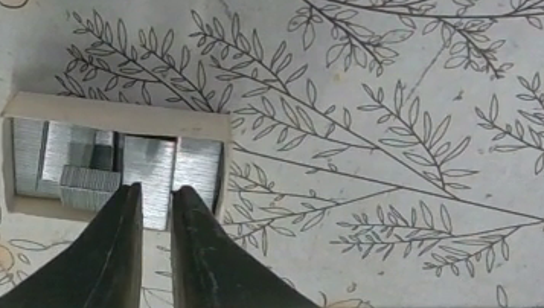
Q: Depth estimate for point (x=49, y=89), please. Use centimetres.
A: 15.8 cm
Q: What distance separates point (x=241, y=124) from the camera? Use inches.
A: 6.6 in
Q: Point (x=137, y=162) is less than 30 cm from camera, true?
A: Yes
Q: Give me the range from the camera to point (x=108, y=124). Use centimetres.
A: 15.3 cm
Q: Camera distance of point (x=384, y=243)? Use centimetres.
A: 19.1 cm
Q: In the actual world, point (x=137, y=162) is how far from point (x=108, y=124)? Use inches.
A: 0.5 in
